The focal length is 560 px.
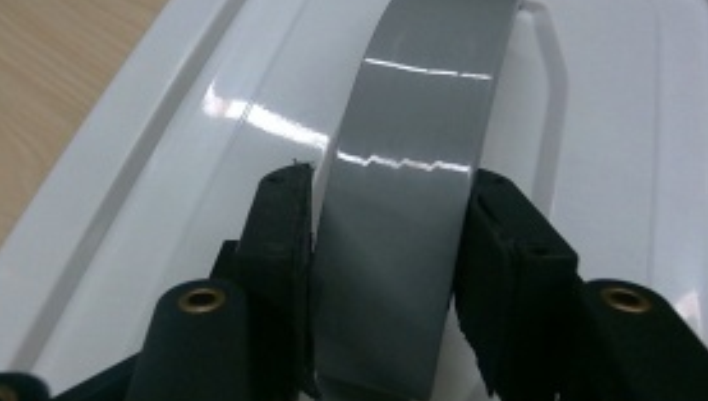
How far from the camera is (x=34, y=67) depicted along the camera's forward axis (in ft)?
0.998

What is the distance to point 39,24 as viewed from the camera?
320mm

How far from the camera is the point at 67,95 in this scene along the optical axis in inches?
11.68

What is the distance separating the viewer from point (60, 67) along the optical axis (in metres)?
0.305

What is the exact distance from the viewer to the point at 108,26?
0.321m

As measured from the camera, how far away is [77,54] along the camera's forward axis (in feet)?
1.018
